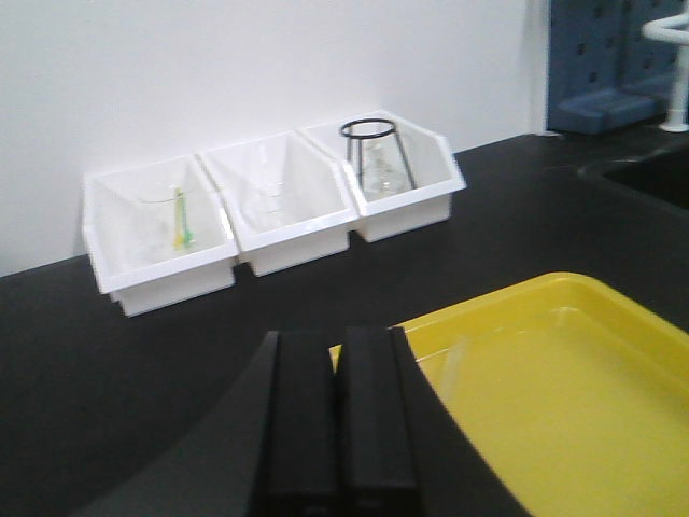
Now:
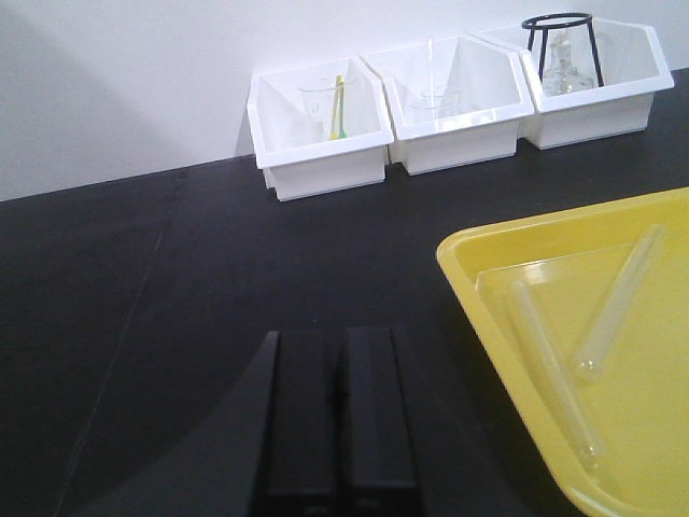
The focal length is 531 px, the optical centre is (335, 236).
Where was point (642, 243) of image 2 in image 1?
[449, 348]
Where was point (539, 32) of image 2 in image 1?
[355, 141]
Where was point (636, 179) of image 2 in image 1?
[443, 274]
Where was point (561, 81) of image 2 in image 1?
[378, 179]
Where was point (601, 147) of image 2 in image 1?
[415, 238]
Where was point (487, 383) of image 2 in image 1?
out of view
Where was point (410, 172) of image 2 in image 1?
[258, 274]
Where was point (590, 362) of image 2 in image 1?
hidden
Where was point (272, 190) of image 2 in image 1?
[118, 304]
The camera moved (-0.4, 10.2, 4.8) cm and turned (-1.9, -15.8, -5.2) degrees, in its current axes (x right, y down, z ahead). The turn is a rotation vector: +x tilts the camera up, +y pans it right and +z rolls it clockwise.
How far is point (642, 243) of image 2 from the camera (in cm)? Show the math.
Match in image 1: (449, 348)
Lens distortion: small
Corrected for the turn = (449, 348) rotated by (1.9, 15.8, 5.2) degrees = (603, 358)
Parallax in y = 358 - 243 = 115 px
Pixels from centre = 358 - 236 = 122 px
Depth = (focal length × move down - pixels from centre × move ahead) / parallax = (531 × 10.2 - 122 × 4.8) / 115 = (5416.2 - 585.6) / 115 = 4830.6 / 115 = 42.0 cm
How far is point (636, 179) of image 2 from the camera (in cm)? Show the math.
Match in image 1: (443, 274)
Lens distortion: small
Corrected for the turn = (443, 274) rotated by (1.9, 15.8, 5.2) degrees = (605, 277)
Parallax in y = 277 - 179 = 98 px
Pixels from centre = 277 - 236 = 41 px
Depth = (focal length × move down - pixels from centre × move ahead) / parallax = (531 × 10.2 - 41 × 4.8) / 98 = (5416.2 - 196.8) / 98 = 5219.4 / 98 = 53.3 cm
